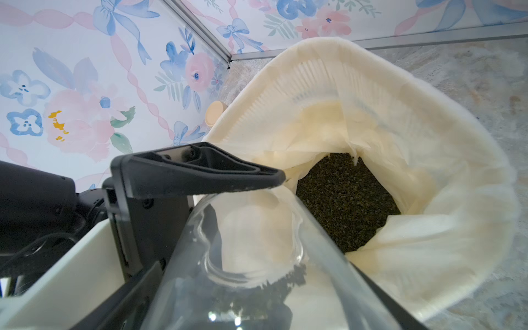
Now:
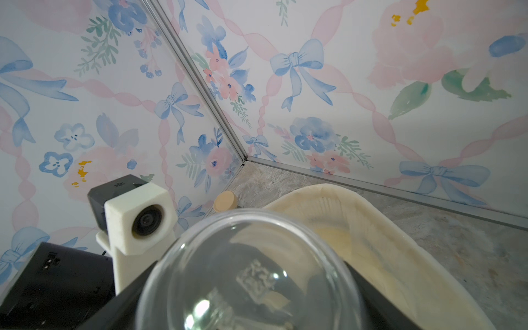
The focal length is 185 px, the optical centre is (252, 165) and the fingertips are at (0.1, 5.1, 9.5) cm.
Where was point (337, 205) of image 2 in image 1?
[320, 66]
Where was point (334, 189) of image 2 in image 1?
[312, 44]
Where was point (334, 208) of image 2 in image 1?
[318, 72]
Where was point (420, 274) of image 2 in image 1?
[414, 115]
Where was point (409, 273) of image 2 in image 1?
[403, 119]
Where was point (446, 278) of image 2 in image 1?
[440, 105]
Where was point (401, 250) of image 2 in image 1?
[393, 93]
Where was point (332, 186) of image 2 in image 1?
[309, 40]
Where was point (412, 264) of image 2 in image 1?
[405, 106]
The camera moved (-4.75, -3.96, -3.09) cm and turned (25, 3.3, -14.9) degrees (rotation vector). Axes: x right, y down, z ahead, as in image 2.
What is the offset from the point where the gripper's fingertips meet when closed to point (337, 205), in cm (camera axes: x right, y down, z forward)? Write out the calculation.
Same point in image 1: (320, 66)
Lens distortion: small, but non-square pixels can throw off triangulation
Estimated depth ≈ 28.0 cm
Right of the camera ≈ 12.9 cm
Down from the camera ≈ 5.7 cm
From the fingertips = (right, down, depth) − fingertips = (12.9, 5.7, 28.0) − (0.1, 5.1, 9.5) = (12.8, 0.6, 18.5) cm
Between the fingers? no
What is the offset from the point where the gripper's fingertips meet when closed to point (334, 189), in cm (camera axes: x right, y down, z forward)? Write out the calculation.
Same point in image 1: (312, 44)
Lens distortion: small, but non-square pixels can throw off triangulation
Estimated depth ≈ 26.3 cm
Right of the camera ≈ 11.6 cm
Down from the camera ≈ 3.2 cm
From the fingertips = (right, down, depth) − fingertips = (11.6, 3.2, 26.3) − (0.1, 5.1, 9.5) = (11.5, -1.9, 16.8) cm
Between the fingers? no
